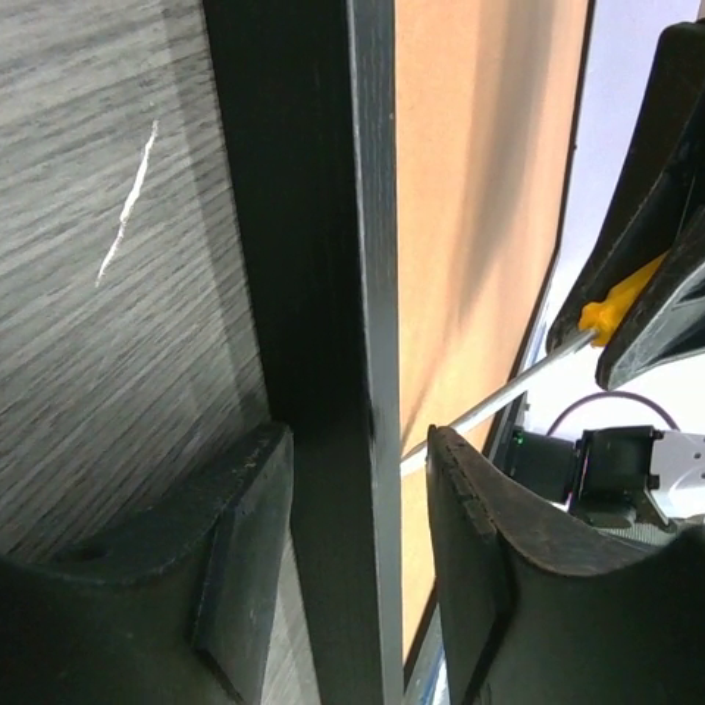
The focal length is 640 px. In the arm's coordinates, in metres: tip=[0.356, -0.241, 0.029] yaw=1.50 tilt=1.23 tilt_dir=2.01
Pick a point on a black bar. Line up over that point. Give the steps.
Black bar: at (301, 50)
Going straight down, the gripper lands at: (353, 432)
Gap right in the picture: about -0.021 m
Gap up in the picture: about 0.080 m
Picture right, in the arm's axes = (cos(yaw), sin(yaw)) = (cos(1.50), sin(1.50)) = (0.071, 0.997)
Picture up, in the arm's axes = (-sin(yaw), cos(yaw)) = (-0.997, 0.071)
Move = gap right * picture right + gap up * picture up = -0.021 * (0.071, 0.997) + 0.080 * (-0.997, 0.071) = (-0.081, -0.015) m
Goal = tip + move = (0.356, -0.241) + (-0.081, -0.015) = (0.275, -0.256) m
Length of the move = sqrt((-0.081)^2 + (-0.015)^2) = 0.082 m
Lined up before the move (within 0.02 m)? 0.082 >= 0.02, so no
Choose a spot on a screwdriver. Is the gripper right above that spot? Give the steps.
Screwdriver: at (604, 315)
Going straight down, the gripper lands at: (353, 432)
Gap right in the picture: about 0.104 m
Gap up in the picture: about 0.003 m
Picture right, in the arm's axes = (cos(yaw), sin(yaw)) = (cos(1.50), sin(1.50)) = (0.071, 0.997)
Picture up, in the arm's axes = (-sin(yaw), cos(yaw)) = (-0.997, 0.071)
Move = gap right * picture right + gap up * picture up = 0.104 * (0.071, 0.997) + 0.003 * (-0.997, 0.071) = (0.004, 0.104) m
Goal = tip + move = (0.356, -0.241) + (0.004, 0.104) = (0.360, -0.137) m
Length of the move = sqrt(0.004^2 + 0.104^2) = 0.104 m
Lined up (within 0.02 m)? 0.104 >= 0.02, so no
